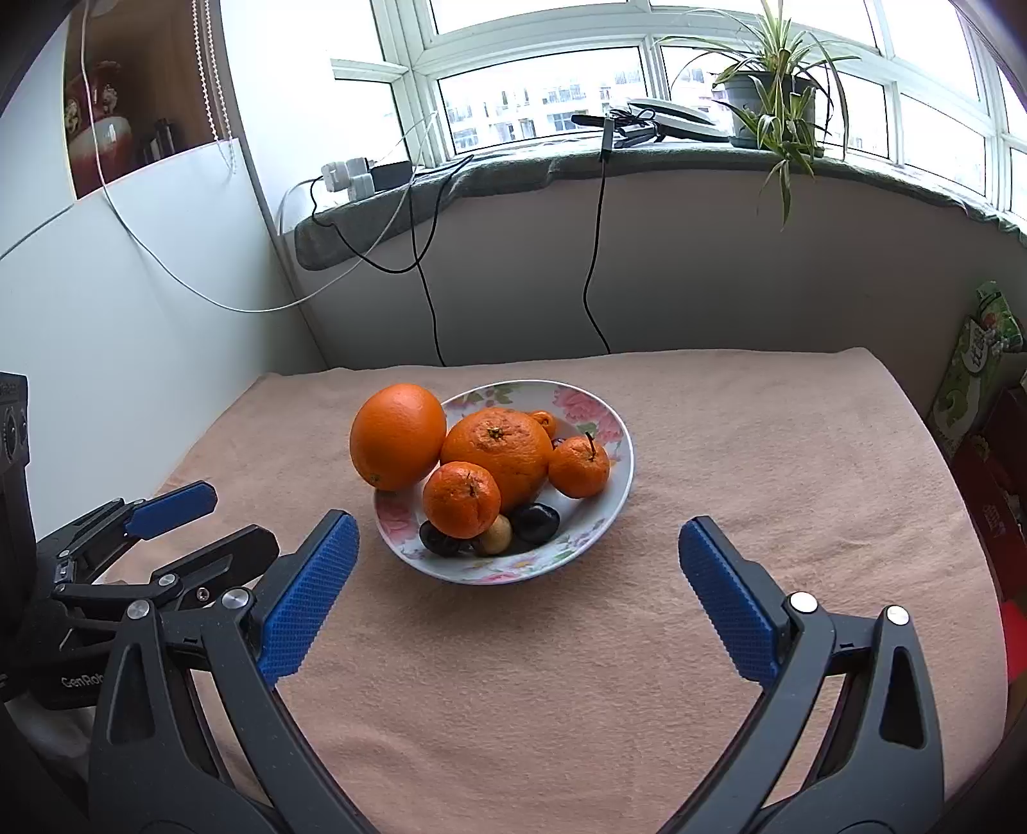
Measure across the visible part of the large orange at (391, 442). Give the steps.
True size ~ 7.3 cm
Edge pixels: (359, 475), (436, 398)
Apparent size = sqrt((436 - 359)**2 + (475 - 398)**2) = 109 px
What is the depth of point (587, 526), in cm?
21.7
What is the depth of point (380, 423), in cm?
23.6
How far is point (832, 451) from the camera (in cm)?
23.3
